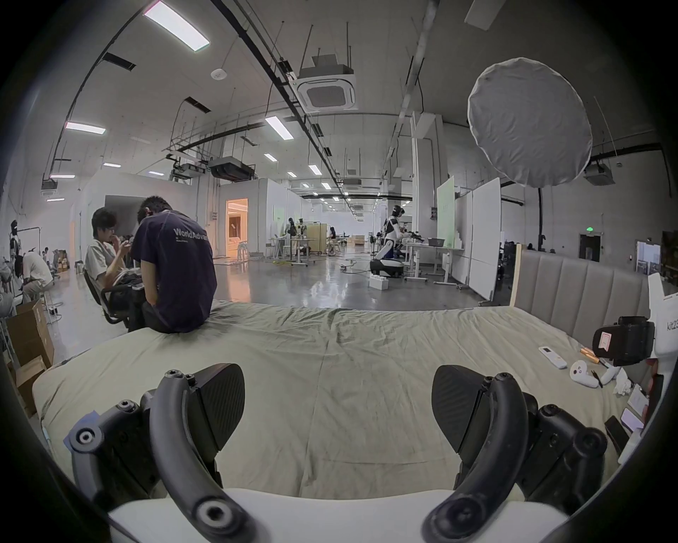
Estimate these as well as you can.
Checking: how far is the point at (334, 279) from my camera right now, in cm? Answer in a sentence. The distance between the lens and the point at (334, 279) is 408.5cm.
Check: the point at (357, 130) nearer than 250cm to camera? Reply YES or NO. NO
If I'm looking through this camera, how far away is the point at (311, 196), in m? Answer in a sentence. Seen from the camera, the point at (311, 196) lies at a depth of 7.168m.
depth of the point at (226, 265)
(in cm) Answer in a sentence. The point at (226, 265) has a depth from the camera of 543.0cm.
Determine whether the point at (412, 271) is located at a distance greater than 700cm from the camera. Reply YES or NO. NO
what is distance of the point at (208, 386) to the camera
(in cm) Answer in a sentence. The camera sees the point at (208, 386) at a depth of 7.4cm.
